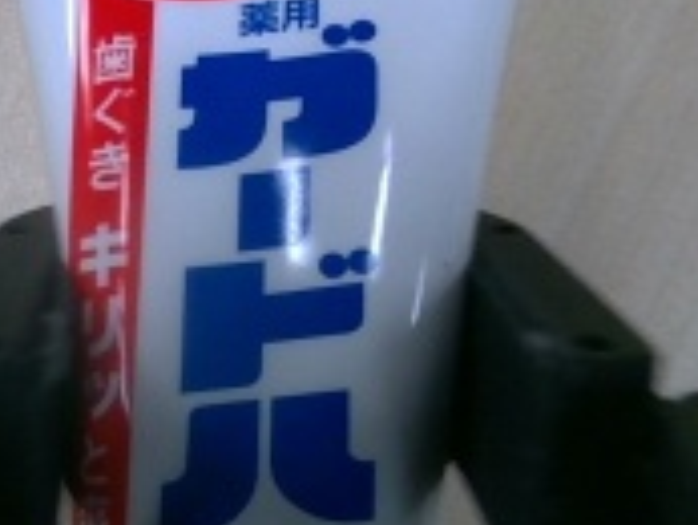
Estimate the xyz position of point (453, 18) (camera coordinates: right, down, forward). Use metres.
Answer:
(0.009, -0.022, 0.080)

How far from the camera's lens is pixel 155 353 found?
0.075 metres

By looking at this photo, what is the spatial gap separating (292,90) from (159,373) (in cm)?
2.7

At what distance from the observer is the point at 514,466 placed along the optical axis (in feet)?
0.261

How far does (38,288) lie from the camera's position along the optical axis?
3.00 inches

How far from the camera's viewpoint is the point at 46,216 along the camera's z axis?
0.105 metres

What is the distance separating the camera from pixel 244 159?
2.97 inches

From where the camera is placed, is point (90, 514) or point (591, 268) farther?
point (591, 268)

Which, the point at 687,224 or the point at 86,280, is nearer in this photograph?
the point at 86,280

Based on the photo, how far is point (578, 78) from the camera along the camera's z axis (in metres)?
0.117

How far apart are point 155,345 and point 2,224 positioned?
40 millimetres

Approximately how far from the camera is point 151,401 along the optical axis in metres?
0.076

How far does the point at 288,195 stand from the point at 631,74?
60 millimetres

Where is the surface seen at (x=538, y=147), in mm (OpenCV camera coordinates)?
(23, -15, 117)

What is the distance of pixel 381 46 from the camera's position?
0.078m

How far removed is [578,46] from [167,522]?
3.07 inches

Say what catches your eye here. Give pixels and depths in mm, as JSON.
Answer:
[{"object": "white toothpaste tube", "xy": [284, 38], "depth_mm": 75}]

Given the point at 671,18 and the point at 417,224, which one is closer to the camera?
the point at 417,224
